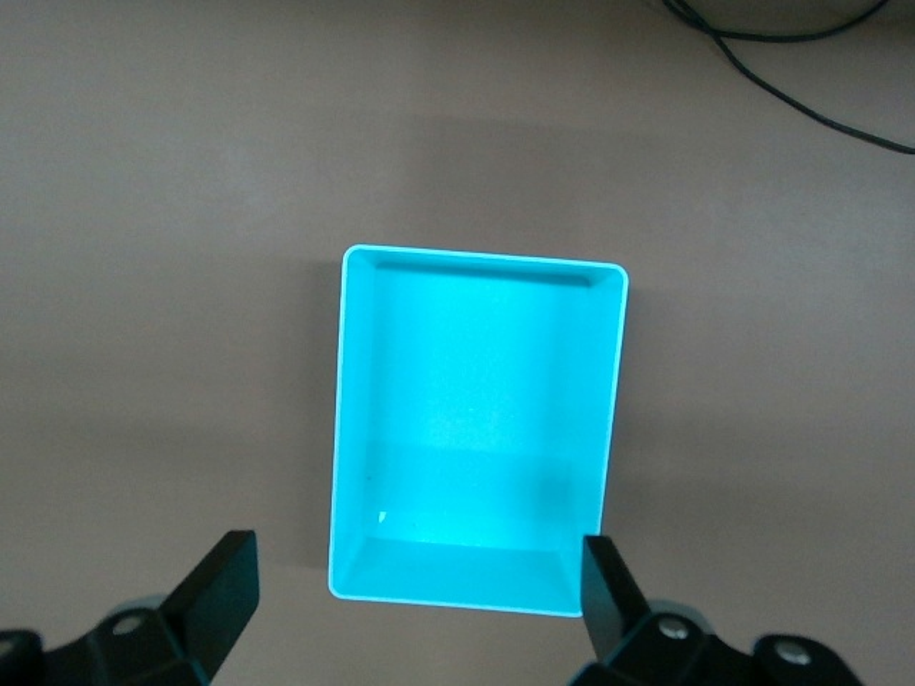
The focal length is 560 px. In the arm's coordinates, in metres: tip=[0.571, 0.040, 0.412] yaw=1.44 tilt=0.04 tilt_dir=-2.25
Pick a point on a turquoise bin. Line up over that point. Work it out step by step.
Turquoise bin: pixel (478, 365)
Where the gripper would land: (460, 364)
Error right in the image ≈ 0.017 m
Error up in the image ≈ -0.002 m
Image right, in the arm's axes = (cos(yaw), sin(yaw)) = (cos(1.44), sin(1.44)) = (0.130, 0.991)
Image up, in the arm's axes = (-sin(yaw), cos(yaw)) = (-0.991, 0.130)
Move = error right × image right + error up × image up = 0.017 × (0.130, 0.991) + (-0.002) × (-0.991, 0.130) = (0.004, 0.017) m
Goal = tip + move = (0.571, 0.040) + (0.004, 0.017) = (0.575, 0.057) m
Distance to move = √(0.004² + 0.017²) = 0.017 m
Lined up before the move (within 0.02 m)? 0.017 < 0.02, so yes
